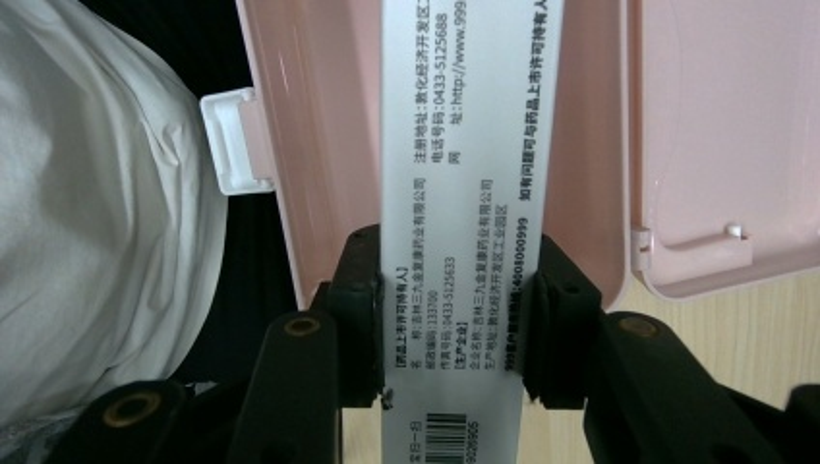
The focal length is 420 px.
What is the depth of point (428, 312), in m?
0.073
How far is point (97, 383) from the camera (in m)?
0.342
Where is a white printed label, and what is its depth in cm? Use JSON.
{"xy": [468, 51], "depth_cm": 6.0}
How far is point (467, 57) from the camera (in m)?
0.061
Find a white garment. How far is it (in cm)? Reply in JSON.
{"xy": [113, 202], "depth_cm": 29.5}
